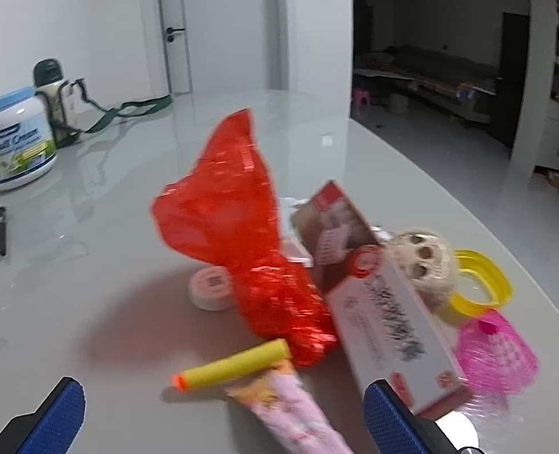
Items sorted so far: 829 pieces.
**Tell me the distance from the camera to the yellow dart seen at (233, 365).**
Around 18.4 centimetres.

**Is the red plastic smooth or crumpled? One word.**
Crumpled

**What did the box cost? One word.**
Unknown

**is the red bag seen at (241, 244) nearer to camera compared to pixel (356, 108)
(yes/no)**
yes

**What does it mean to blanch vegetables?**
Boil briefly, then chill in ice water

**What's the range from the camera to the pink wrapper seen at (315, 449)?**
Roughly 13.6 centimetres from the viewpoint.

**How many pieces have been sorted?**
So far, 829 pieces have been sorted.

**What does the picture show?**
A pale, glossy tabletop holds a pile of small items, including a crumpled red wrapper, a box, a yellow tube and some pink objects, with a jar and a green strap farther back.

